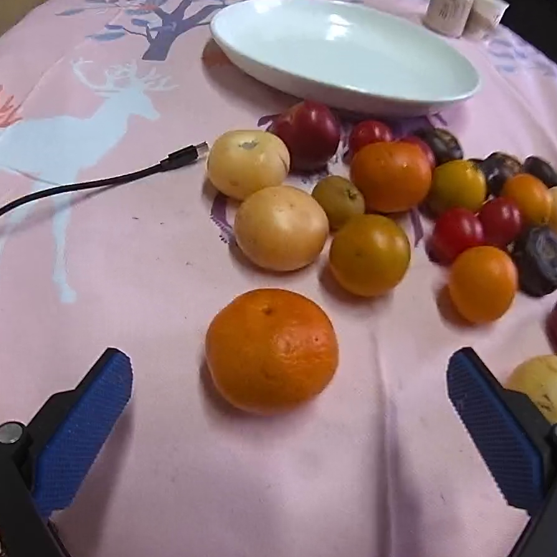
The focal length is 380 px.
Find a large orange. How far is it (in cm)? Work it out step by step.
Pixel: (273, 350)
Endpoints: (206, 359), (337, 339)
Size in the image = √((337 - 206)² + (359 - 339)²) = 133 px
True size ≈ 4.5 cm
Distance = focal length × true size / size in the image = 380 × 4.5 / 133 = 12.9 cm
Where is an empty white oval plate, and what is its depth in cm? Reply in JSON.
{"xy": [344, 54], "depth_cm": 34.9}
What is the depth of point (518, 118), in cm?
34.6
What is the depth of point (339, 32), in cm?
38.6
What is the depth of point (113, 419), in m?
0.094
